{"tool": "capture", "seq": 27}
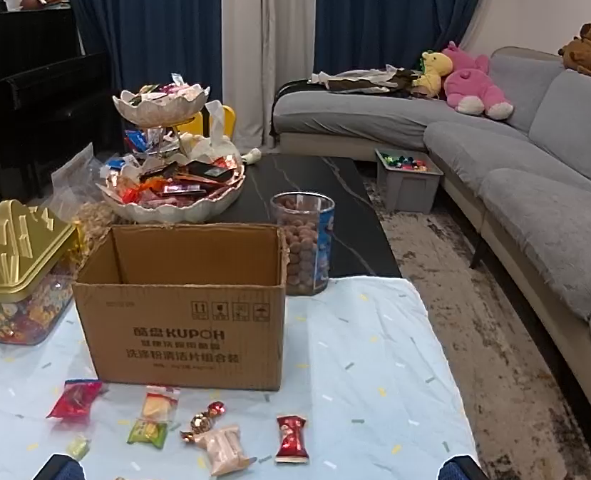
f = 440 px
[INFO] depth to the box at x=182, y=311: 45 centimetres
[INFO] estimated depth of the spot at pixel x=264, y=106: 278 centimetres
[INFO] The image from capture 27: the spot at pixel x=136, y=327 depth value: 46 centimetres
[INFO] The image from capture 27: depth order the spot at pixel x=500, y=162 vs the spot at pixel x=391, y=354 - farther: the spot at pixel x=500, y=162
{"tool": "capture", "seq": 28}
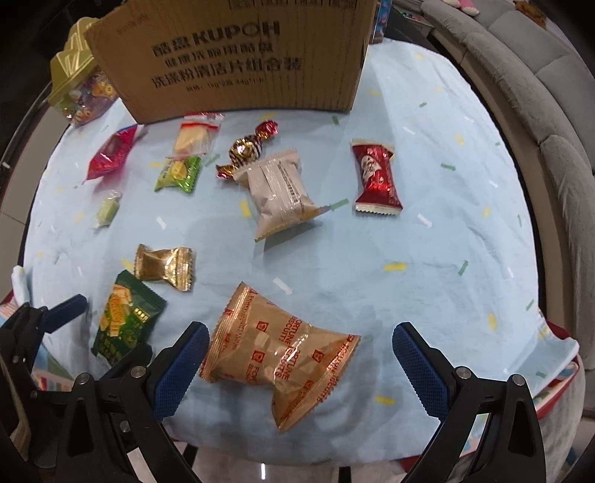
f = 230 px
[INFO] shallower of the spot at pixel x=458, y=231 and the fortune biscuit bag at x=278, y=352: the fortune biscuit bag at x=278, y=352
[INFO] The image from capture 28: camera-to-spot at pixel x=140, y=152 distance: 18 centimetres
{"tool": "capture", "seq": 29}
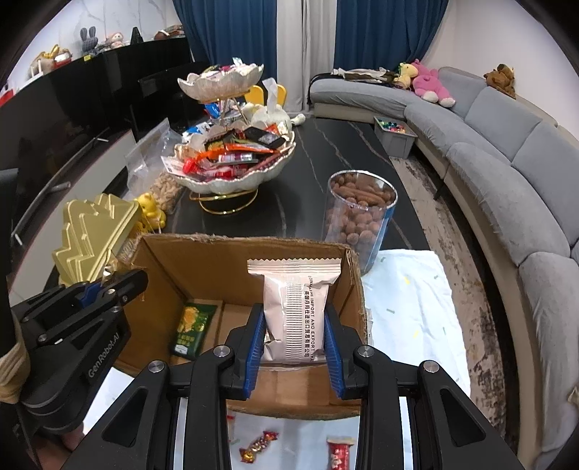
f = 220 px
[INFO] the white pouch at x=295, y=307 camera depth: 10 centimetres
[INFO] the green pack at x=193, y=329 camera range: 27 centimetres
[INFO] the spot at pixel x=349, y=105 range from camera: 140 centimetres
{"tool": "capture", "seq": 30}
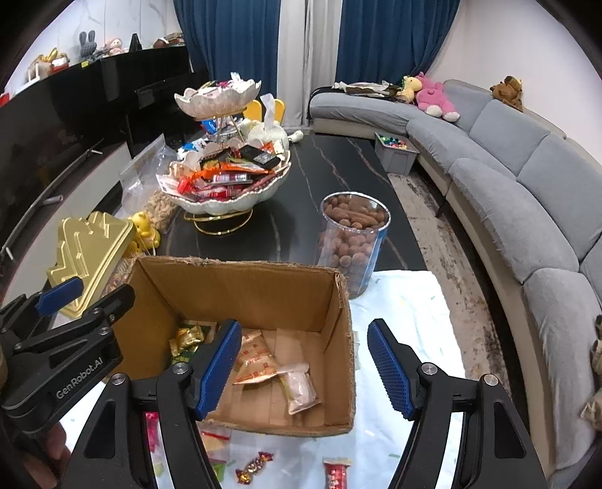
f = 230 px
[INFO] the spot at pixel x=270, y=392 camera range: 26 centimetres
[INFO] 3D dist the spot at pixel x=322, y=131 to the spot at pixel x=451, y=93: 147 centimetres
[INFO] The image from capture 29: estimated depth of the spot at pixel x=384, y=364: 7 centimetres
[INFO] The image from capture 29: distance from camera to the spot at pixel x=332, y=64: 173 centimetres
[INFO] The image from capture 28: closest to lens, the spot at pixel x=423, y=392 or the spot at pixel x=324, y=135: the spot at pixel x=423, y=392
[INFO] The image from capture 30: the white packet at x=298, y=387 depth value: 25 centimetres
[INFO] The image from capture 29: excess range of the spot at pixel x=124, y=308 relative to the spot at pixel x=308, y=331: 8 centimetres
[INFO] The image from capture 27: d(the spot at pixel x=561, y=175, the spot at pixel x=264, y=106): 186 centimetres
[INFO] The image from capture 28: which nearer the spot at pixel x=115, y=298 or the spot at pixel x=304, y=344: the spot at pixel x=304, y=344
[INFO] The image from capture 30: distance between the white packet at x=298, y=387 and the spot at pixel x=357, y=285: 18 centimetres
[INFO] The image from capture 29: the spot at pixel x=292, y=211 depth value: 46 centimetres
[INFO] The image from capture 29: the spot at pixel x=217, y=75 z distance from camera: 32 centimetres
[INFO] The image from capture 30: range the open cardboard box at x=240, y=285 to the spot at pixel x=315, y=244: 24 centimetres
